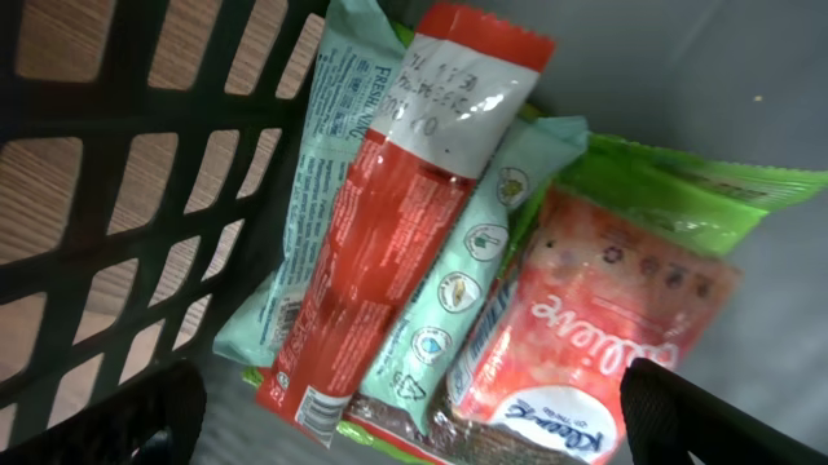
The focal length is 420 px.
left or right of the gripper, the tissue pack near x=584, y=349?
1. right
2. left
1. right
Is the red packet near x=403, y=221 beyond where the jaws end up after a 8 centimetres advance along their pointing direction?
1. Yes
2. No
2. No
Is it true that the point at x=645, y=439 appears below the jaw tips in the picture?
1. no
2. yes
2. yes
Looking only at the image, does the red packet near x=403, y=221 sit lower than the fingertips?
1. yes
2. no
2. no
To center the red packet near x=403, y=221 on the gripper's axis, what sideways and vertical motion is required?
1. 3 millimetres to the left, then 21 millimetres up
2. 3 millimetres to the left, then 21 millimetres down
1. 3 millimetres to the left, then 21 millimetres up
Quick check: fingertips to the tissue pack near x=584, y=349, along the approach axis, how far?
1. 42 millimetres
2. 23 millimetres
2. 23 millimetres
